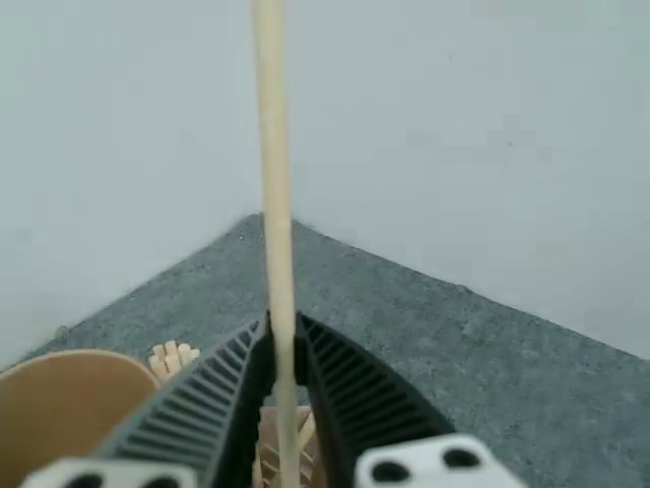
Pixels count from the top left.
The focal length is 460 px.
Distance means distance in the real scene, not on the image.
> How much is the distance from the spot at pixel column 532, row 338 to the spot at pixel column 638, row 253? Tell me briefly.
15.3 centimetres
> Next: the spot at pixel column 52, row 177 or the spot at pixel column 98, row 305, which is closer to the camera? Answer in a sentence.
It's the spot at pixel column 52, row 177.
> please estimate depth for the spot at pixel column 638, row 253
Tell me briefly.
Close to 52.3 centimetres.
